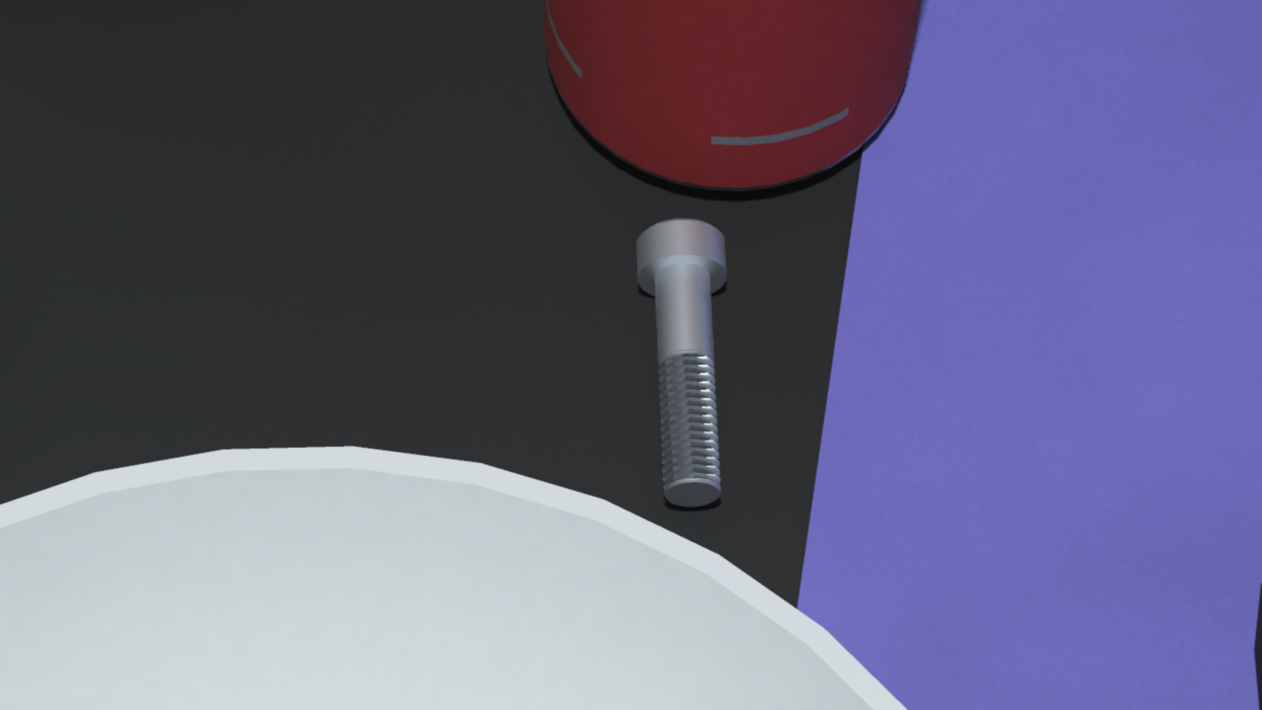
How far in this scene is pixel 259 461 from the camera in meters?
0.460

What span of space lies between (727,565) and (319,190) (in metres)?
0.109

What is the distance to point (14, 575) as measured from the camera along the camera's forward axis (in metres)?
0.460

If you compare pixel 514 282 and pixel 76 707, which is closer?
pixel 76 707

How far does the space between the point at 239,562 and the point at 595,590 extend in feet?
0.146

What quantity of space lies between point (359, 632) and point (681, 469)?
0.056 metres

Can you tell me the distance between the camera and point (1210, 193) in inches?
21.16

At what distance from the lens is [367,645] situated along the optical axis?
0.472 metres

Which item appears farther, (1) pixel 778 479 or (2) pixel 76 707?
(1) pixel 778 479

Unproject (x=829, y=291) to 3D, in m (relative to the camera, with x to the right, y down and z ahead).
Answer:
(0.028, -0.009, 0.529)

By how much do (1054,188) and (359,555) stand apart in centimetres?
12.7

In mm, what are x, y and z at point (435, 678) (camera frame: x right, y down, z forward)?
(-25, 41, 473)

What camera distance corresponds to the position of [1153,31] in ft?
1.807

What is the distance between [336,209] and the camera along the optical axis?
1.751ft

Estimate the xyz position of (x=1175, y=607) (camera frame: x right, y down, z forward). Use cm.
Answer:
(7.3, 3.4, 50.5)

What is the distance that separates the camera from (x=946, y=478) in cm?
51.4

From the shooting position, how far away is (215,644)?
1.546 feet

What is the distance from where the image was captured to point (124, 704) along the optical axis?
47.1cm

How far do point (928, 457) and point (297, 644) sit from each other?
0.096 meters

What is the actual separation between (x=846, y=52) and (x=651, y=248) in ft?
0.128

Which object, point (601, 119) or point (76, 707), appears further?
point (601, 119)
